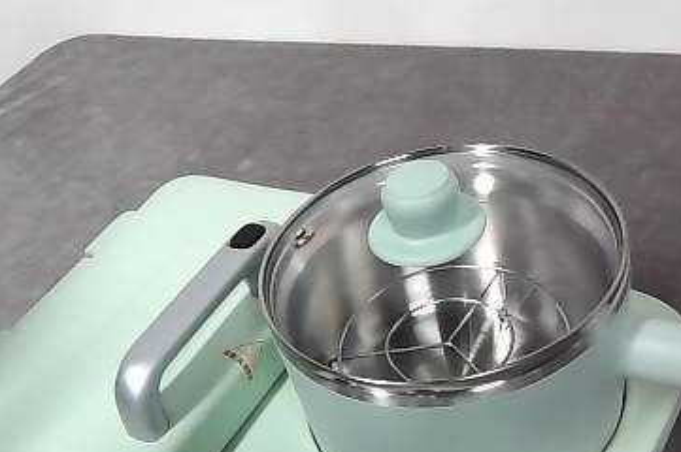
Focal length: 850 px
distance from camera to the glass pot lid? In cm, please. 39.9 cm
